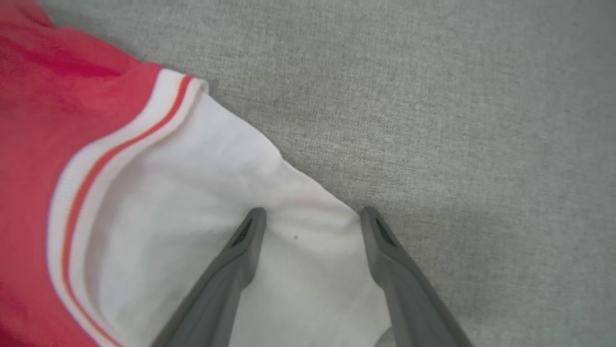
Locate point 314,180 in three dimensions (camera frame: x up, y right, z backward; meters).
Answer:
(-0.003, 0.003, -0.105)

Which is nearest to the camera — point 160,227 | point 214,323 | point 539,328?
point 214,323

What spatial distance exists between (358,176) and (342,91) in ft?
0.133

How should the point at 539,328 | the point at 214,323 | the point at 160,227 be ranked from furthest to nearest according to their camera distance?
1. the point at 539,328
2. the point at 160,227
3. the point at 214,323

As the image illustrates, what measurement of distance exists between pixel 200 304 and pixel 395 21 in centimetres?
14.7

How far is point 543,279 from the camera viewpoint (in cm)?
11.7

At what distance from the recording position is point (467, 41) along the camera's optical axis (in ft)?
0.408

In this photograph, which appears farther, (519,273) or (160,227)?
(519,273)

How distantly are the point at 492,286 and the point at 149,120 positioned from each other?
0.566 feet

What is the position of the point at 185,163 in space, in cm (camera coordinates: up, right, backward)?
(0.4, -4.9, -9.4)

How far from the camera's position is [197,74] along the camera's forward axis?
10.6cm

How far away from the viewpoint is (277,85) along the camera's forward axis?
109 millimetres

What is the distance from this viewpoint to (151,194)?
0.092 metres

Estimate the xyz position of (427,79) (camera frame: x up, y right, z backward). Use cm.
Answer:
(4.7, 6.1, -11.8)

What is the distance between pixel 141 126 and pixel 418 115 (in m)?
0.123

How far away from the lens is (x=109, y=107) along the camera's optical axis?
0.305 feet

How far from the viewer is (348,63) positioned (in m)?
0.114

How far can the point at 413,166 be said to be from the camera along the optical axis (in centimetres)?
11.2

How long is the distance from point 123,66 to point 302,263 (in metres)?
0.112

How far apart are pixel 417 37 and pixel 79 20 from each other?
0.540 feet

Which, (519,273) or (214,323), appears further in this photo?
(519,273)

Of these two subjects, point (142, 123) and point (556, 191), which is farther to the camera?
point (556, 191)

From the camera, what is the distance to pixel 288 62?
0.110m
